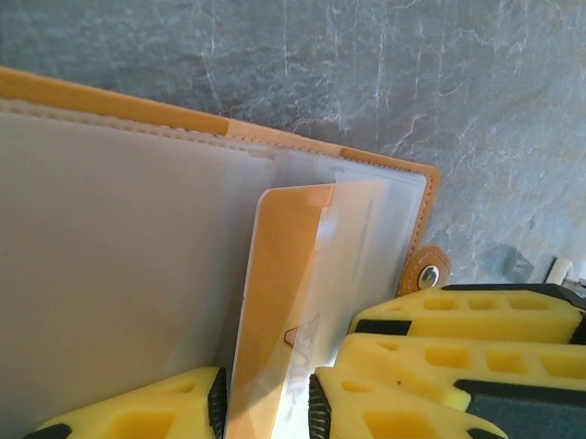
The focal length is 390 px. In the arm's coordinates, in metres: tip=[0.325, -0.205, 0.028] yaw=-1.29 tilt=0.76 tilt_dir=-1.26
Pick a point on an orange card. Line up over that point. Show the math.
Orange card: pixel (277, 300)
Going straight down, the gripper lands at: (256, 376)
Offset right in the image ≈ 0.007 m
Offset up in the image ≈ 0.019 m
Image right, in the arm's axes = (cos(yaw), sin(yaw)) = (cos(-1.29), sin(-1.29)) = (0.277, -0.961)
Image up, in the arm's axes = (-sin(yaw), cos(yaw)) = (0.961, 0.277)
Move = offset right · image right + offset up · image up = 0.007 · (0.277, -0.961) + 0.019 · (0.961, 0.277) = (0.020, -0.001) m
Goal = tip + move = (0.325, -0.205) + (0.020, -0.001) = (0.345, -0.206) m
Length of the move = √(0.020² + (-0.001)²) = 0.02002 m
Already lined up (within 0.02 m)? 0.02002 ≥ 0.02, so no
